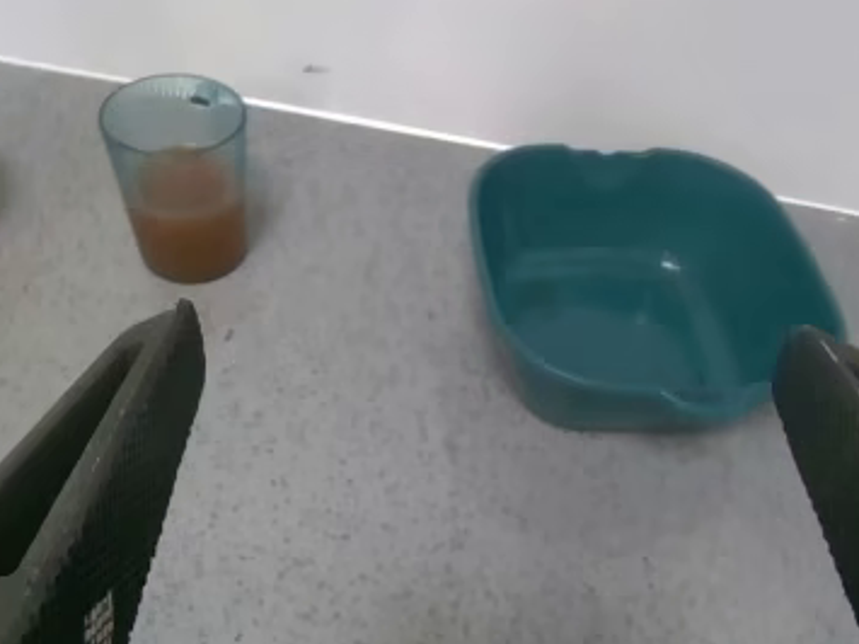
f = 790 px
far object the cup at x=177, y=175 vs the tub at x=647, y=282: the tub
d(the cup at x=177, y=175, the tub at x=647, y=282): 32.4 cm
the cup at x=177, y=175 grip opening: 7.3 cm
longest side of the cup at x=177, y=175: 12.7 cm
